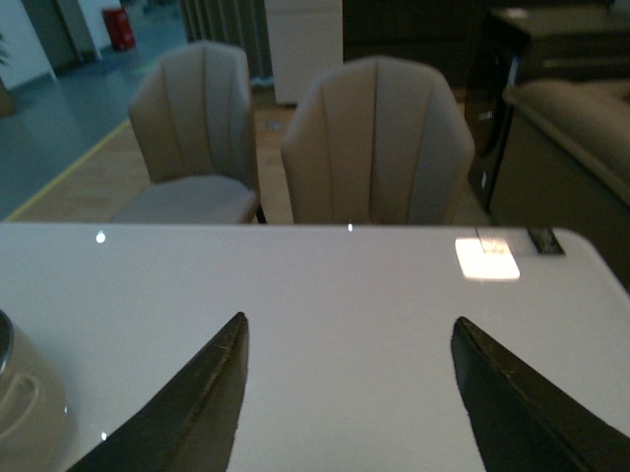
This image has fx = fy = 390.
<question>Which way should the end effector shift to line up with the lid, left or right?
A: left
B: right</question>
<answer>A</answer>
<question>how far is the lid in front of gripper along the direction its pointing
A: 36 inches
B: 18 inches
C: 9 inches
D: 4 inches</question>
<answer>C</answer>
